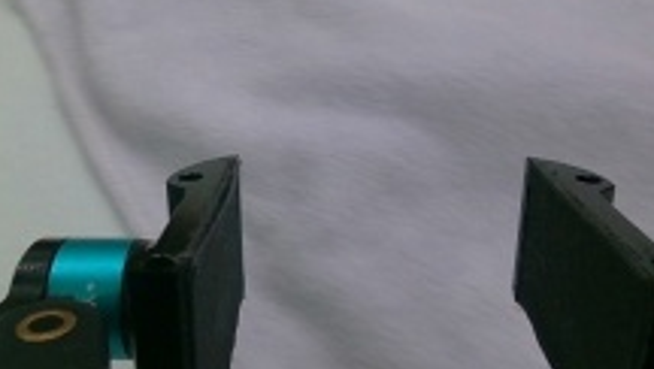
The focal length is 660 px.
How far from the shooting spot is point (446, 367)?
16.9 cm

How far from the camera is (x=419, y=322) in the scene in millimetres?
175

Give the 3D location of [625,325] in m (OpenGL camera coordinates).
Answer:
(0.034, -0.016, -0.075)

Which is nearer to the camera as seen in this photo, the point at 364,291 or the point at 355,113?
the point at 364,291

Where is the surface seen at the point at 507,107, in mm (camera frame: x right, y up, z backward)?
(58, 25, -213)

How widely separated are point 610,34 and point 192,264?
199 mm

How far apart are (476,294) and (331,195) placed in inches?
2.00

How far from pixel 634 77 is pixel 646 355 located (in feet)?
0.56

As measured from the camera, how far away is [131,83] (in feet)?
0.73

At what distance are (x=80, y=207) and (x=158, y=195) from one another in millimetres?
24

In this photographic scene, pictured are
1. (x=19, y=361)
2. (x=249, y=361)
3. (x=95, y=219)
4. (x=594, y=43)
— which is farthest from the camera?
(x=594, y=43)

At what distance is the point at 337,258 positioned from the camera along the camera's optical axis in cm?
18.6

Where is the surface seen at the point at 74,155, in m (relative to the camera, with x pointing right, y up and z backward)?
(-0.081, 0.009, -0.208)

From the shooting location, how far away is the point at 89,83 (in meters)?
0.22

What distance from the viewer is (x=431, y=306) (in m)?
0.18

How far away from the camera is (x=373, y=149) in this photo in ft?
0.67

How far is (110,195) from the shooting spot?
19.9cm

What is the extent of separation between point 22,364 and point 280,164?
14.3cm

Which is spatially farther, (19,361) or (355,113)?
(355,113)

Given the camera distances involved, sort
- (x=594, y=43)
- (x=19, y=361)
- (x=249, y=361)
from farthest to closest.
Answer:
(x=594, y=43) > (x=249, y=361) > (x=19, y=361)

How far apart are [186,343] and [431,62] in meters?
0.17

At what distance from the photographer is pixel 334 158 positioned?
20.4 centimetres

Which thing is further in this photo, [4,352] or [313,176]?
[313,176]
